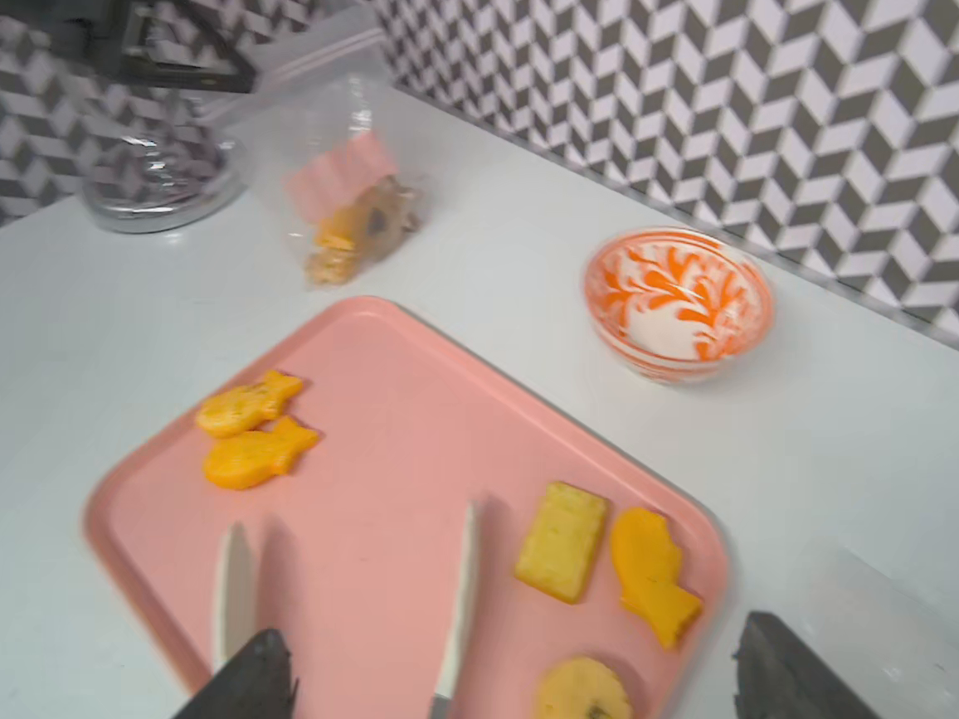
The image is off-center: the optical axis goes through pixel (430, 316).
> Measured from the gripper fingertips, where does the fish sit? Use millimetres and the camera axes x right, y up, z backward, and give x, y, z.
[86, -66, -184]
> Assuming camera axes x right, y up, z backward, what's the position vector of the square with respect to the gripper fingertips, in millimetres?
[44, -52, -201]
